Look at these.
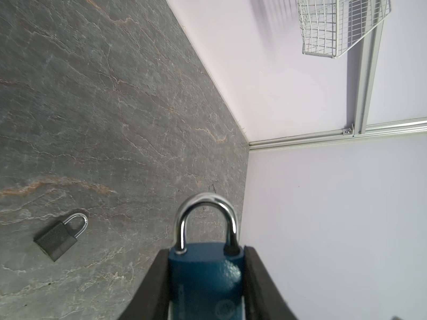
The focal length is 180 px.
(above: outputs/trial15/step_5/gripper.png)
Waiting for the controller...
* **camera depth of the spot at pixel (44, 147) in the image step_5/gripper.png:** 199 mm.
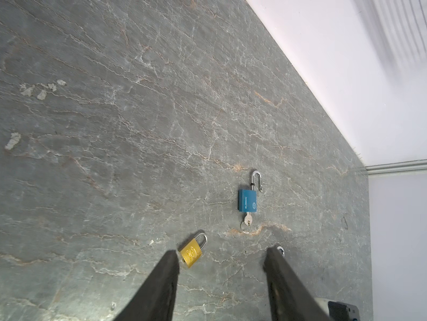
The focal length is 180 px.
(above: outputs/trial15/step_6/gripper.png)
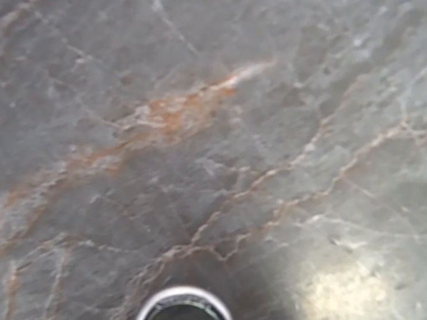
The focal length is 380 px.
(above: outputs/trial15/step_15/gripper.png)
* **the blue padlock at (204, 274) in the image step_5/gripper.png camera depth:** 76 mm.
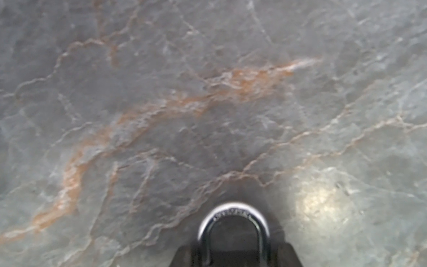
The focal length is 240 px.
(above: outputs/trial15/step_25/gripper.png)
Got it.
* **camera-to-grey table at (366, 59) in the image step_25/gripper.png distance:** 80 mm.
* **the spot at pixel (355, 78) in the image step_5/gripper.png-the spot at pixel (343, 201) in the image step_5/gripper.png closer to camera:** The spot at pixel (355, 78) in the image step_5/gripper.png.
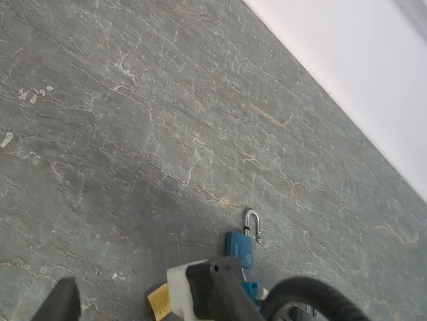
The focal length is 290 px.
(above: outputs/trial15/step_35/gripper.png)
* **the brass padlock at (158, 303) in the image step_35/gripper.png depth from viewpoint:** 301 mm.
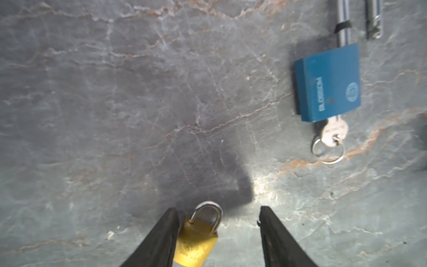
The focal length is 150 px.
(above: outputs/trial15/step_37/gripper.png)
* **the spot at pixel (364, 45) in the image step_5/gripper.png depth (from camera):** 428 mm.
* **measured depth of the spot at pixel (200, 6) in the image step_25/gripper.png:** 80 mm.
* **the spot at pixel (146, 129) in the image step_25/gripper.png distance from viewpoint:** 91 mm.
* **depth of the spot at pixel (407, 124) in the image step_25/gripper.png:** 84 mm.
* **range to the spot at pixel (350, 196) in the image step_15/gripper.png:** 97 mm.
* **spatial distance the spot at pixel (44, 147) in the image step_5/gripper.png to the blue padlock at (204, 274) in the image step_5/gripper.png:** 238 mm.
